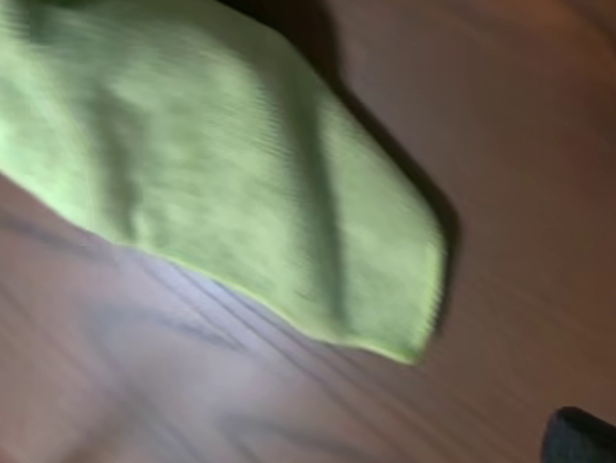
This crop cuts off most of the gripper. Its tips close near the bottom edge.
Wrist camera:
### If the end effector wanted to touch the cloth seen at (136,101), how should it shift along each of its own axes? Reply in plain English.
1.7 in to the left, 1.3 in up and 5.6 in forward to get there.

